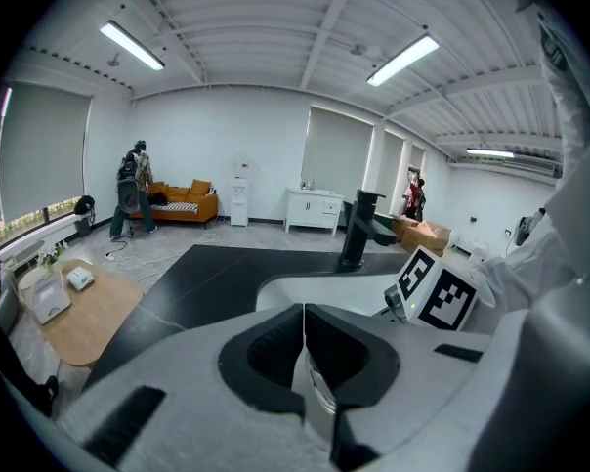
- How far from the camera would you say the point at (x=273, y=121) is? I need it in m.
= 2.26
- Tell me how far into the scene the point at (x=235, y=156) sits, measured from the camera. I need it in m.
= 2.21
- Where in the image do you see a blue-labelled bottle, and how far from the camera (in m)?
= not in frame
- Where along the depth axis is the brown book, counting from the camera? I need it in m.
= not in this picture
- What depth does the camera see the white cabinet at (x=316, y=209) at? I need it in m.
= 2.53
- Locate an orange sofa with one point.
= (x=180, y=200)
